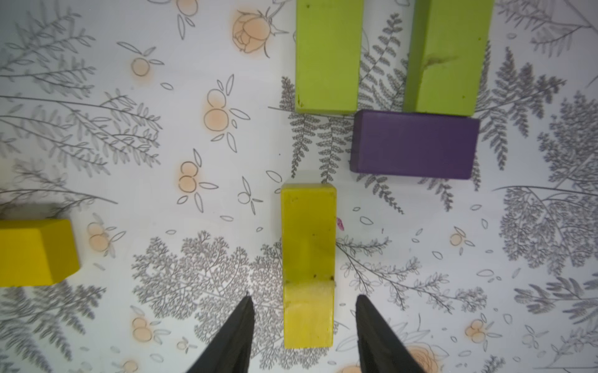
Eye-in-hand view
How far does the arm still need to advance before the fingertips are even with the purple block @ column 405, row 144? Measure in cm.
3.9
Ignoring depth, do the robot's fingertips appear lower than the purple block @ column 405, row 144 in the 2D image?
Yes.
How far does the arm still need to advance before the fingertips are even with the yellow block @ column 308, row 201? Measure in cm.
3.0
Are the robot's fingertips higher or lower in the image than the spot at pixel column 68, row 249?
Lower.
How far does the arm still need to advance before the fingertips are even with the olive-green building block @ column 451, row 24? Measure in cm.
5.4
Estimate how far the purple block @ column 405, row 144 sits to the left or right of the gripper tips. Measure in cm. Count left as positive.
-5.0
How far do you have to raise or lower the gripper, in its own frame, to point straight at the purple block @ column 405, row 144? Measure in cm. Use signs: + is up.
6.0
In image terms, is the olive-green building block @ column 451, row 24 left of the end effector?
No.
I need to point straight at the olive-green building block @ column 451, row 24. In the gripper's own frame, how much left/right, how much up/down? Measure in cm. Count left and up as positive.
[-6.7, 10.8]
